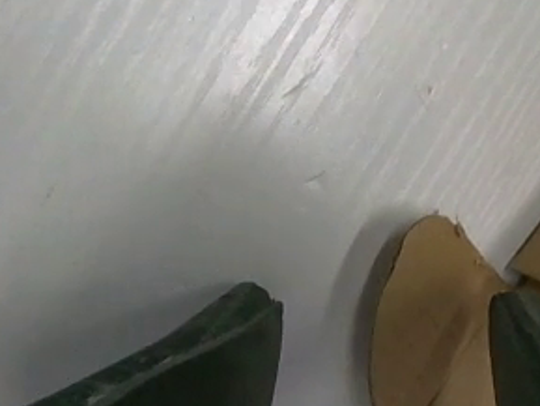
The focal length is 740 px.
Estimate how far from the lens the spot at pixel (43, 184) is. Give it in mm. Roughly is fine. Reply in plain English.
The camera sees the spot at pixel (43, 184) at a depth of 142 mm.
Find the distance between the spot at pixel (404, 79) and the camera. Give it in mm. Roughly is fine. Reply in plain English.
The z-distance from the camera to the spot at pixel (404, 79) is 152 mm.
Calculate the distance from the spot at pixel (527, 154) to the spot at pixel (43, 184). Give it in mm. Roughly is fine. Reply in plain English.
Taking depth into account, the spot at pixel (527, 154) and the spot at pixel (43, 184) are 101 mm apart.
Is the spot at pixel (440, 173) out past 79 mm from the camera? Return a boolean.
true
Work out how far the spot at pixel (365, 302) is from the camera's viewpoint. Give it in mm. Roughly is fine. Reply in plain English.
The range from the camera to the spot at pixel (365, 302) is 160 mm.
